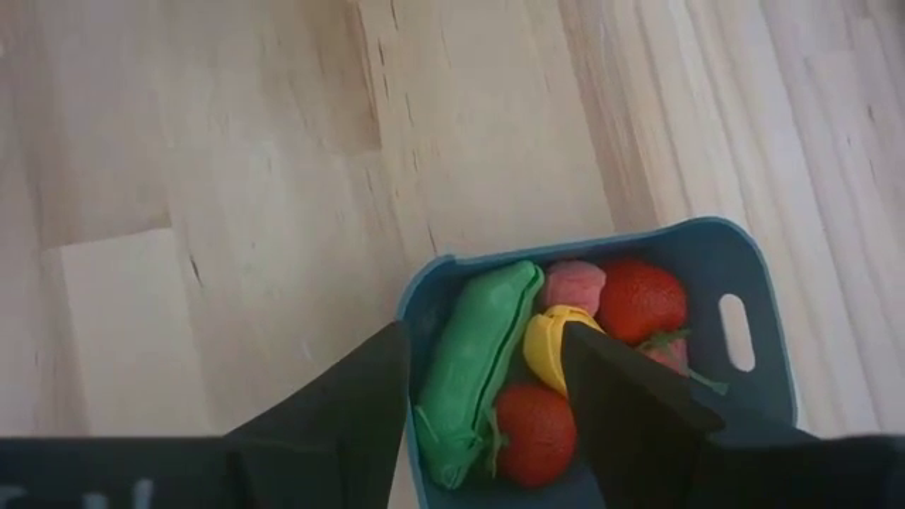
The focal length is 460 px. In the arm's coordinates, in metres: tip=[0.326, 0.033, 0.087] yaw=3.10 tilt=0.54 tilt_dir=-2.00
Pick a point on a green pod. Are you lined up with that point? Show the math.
Green pod: at (491, 311)
Going straight down, the gripper lands at: (428, 328)
Error right in the picture: about 0.022 m
Error up in the picture: about 0.007 m
Picture right, in the arm's axes = (cos(yaw), sin(yaw)) = (cos(3.10), sin(3.10)) = (-0.999, 0.042)
Picture up, in the arm's axes = (-sin(yaw), cos(yaw)) = (-0.042, -0.999)
Move = error right * picture right + error up * picture up = 0.022 * (-0.999, 0.042) + 0.007 * (-0.042, -0.999) = (-0.022, -0.006) m
New position = tip + move = (0.326, 0.033) + (-0.022, -0.006) = (0.304, 0.027) m
Distance to move = sqrt((-0.022)^2 + (-0.006)^2) = 0.023 m
Lined up (within 0.02 m)? 0.023 >= 0.02, so no
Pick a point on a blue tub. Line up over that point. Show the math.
Blue tub: at (704, 249)
Going straight down, the gripper lands at: (428, 328)
Error right in the picture: about 0.115 m
Error up in the picture: about 0.034 m
Picture right, in the arm's axes = (cos(yaw), sin(yaw)) = (cos(3.10), sin(3.10)) = (-0.999, 0.042)
Picture up, in the arm's axes = (-sin(yaw), cos(yaw)) = (-0.042, -0.999)
Move = error right * picture right + error up * picture up = 0.115 * (-0.999, 0.042) + 0.034 * (-0.042, -0.999) = (-0.116, -0.029) m
New position = tip + move = (0.326, 0.033) + (-0.116, -0.029) = (0.210, 0.004) m
Distance to move = sqrt((-0.116)^2 + (-0.029)^2) = 0.120 m
Lined up already (within 0.02 m)? 0.120 >= 0.02, so no
